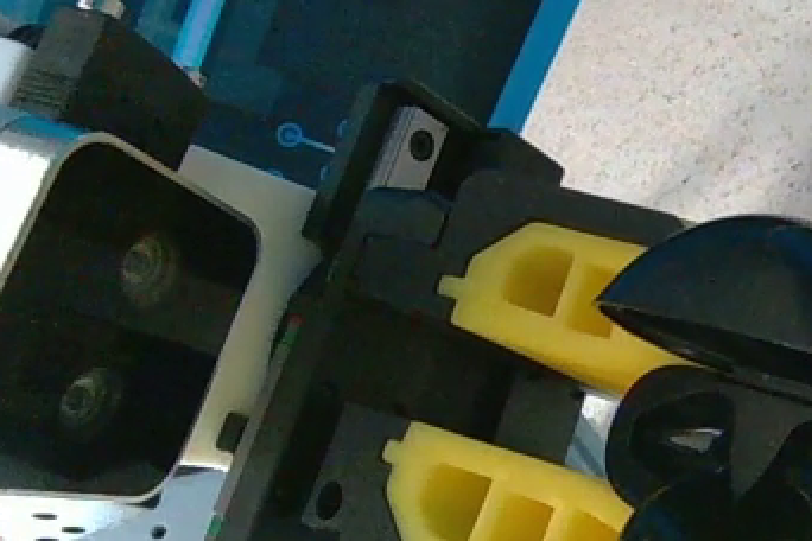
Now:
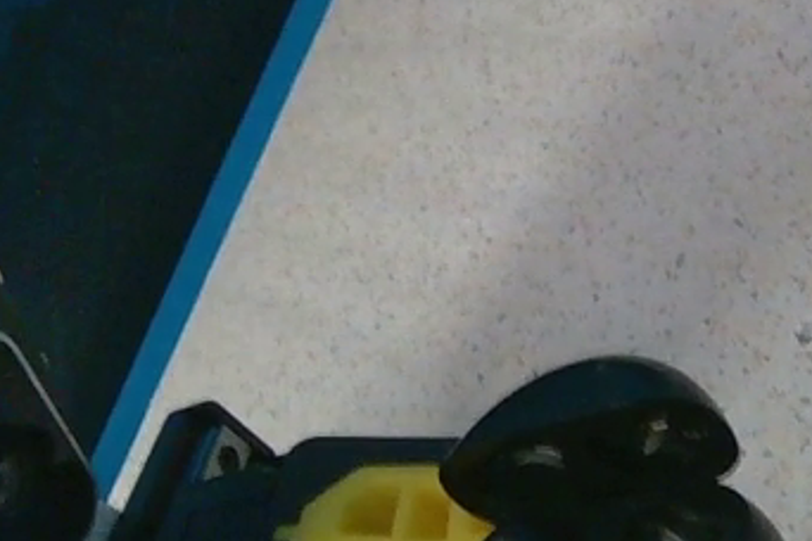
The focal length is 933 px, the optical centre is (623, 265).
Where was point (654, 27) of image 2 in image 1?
out of view
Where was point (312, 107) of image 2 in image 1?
out of view
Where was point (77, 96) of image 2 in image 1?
out of view
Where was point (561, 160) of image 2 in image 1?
out of view
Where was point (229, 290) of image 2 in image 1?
out of view
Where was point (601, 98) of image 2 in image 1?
out of view
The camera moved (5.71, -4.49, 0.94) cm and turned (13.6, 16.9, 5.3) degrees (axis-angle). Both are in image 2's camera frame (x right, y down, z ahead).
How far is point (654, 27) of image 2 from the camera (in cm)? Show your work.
Same point in image 1: out of view, so can't triangulate
Estimated depth ≈ 40.6 cm
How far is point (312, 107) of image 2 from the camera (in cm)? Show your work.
Same point in image 1: out of view, so can't triangulate
Estimated depth ≈ 60.6 cm
